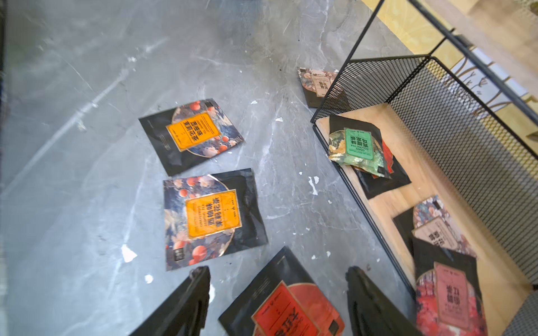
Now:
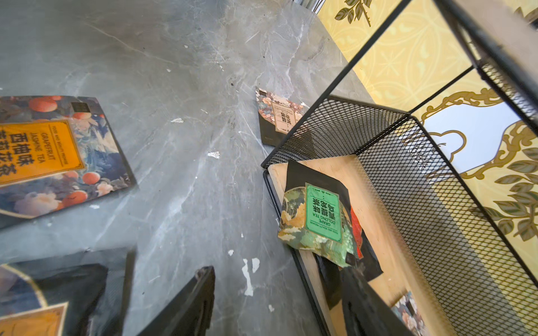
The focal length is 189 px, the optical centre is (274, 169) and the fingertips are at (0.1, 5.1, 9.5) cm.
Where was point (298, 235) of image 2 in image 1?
[342, 157]
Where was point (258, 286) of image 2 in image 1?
[320, 190]
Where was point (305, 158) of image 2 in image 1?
[342, 112]
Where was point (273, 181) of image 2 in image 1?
[320, 130]
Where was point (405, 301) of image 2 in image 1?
[432, 200]
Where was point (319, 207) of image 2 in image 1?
[355, 140]
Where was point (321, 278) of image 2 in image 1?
[360, 183]
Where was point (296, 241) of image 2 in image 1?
[341, 161]
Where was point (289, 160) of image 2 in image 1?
[330, 114]
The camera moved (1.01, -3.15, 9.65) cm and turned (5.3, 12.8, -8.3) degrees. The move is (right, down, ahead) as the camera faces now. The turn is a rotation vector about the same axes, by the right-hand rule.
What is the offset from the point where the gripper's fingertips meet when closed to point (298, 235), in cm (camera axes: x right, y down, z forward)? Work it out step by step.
In image 1: (342, 157)
Lens distortion: small, but non-square pixels can throw off triangulation
Depth by eye ≈ 15.1 cm
Right of the camera ≈ 1.9 cm
Down from the camera ≈ 5.0 cm
From the fingertips = (right, down, depth) - fingertips = (1.9, 5.0, 15.1) - (0.1, 5.1, 9.5) = (1.8, -0.1, 5.6) cm
Between the fingers? no
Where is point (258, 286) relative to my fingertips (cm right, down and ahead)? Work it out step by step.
In image 1: (320, 190)
Lens distortion: small, but non-square pixels can throw off triangulation
Depth by eye ≈ 14.2 cm
Right of the camera ≈ -1.2 cm
Down from the camera ≈ 8.2 cm
From the fingertips = (right, down, depth) - fingertips = (-1.2, 8.2, 14.2) - (0.1, 5.1, 9.5) = (-1.3, 3.1, 4.7) cm
Between the fingers? no
